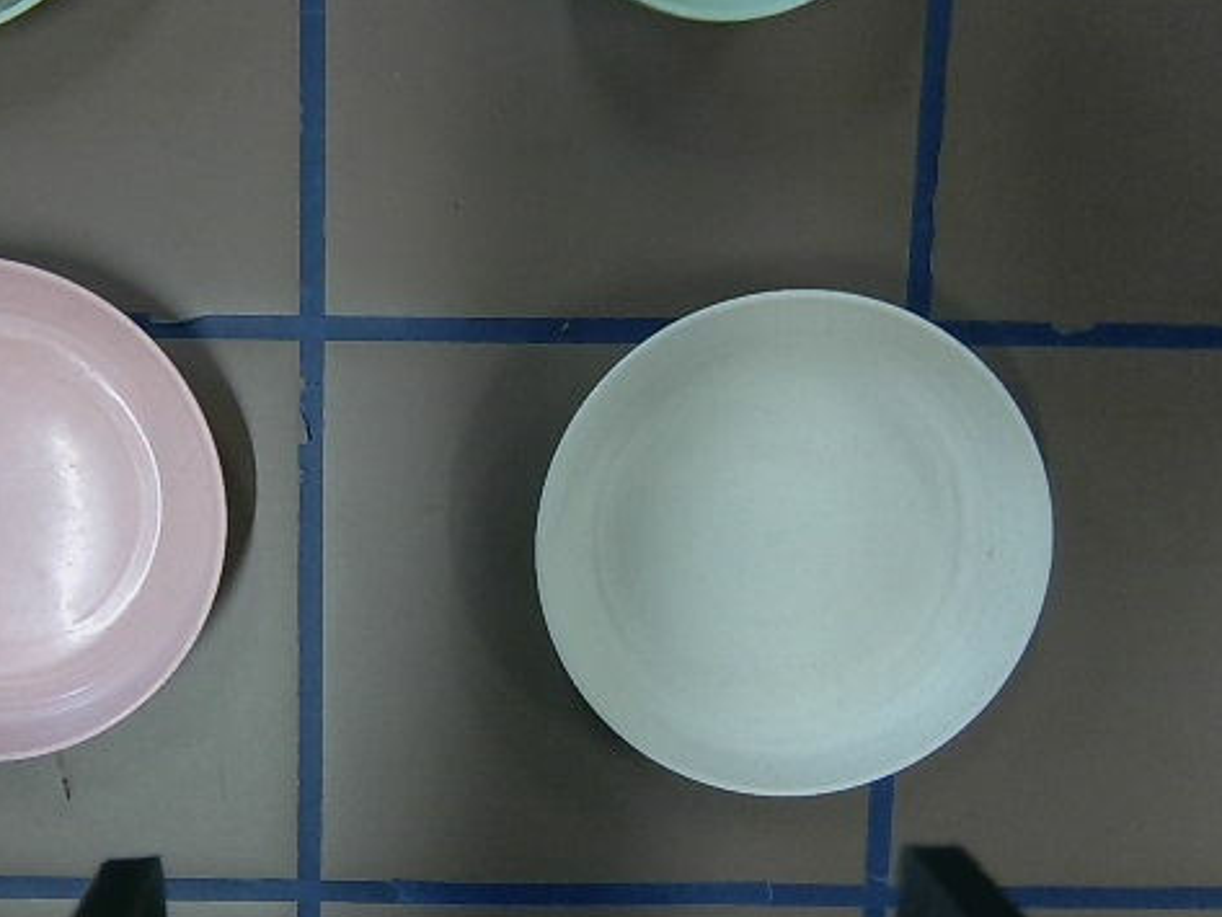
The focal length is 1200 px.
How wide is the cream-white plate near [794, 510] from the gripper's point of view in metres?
~0.199 m
